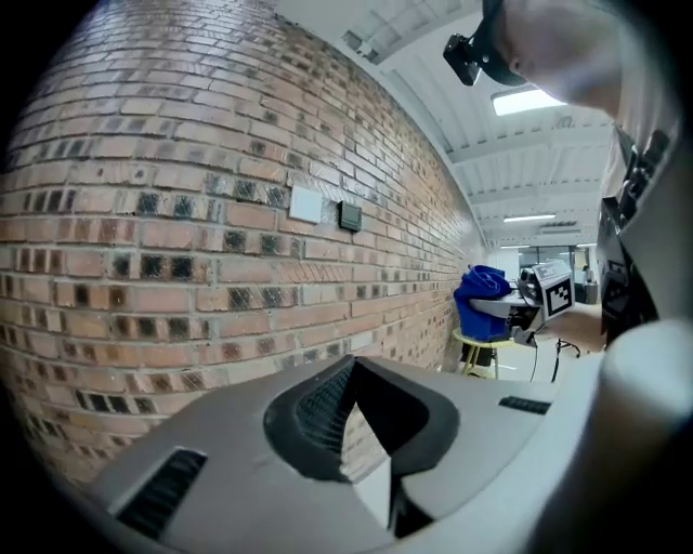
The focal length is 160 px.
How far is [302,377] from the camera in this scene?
77 millimetres

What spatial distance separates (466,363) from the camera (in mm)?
1237

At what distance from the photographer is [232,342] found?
305 mm

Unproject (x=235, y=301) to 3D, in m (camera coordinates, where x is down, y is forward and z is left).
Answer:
(0.054, 0.314, 0.245)

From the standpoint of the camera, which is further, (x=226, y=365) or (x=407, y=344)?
(x=407, y=344)

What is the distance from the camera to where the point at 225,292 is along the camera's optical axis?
300 millimetres

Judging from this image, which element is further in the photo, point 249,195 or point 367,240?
point 367,240

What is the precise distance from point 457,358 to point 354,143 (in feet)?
8.544

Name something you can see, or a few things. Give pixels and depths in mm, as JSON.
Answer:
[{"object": "small black control panel", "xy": [350, 215], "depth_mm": 514}, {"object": "bunched blue cloth", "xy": [474, 319], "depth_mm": 227}]

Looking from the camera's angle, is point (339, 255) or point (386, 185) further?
point (386, 185)

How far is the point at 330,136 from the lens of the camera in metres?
0.466

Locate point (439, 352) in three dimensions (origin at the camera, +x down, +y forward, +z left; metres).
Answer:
(0.654, 1.232, -0.785)

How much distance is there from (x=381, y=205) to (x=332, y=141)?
0.314 meters

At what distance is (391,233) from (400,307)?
1.153 ft

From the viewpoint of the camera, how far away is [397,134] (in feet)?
2.555

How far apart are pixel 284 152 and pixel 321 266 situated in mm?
342

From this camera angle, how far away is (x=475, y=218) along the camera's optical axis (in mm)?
3170

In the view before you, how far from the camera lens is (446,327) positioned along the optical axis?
4.416 feet
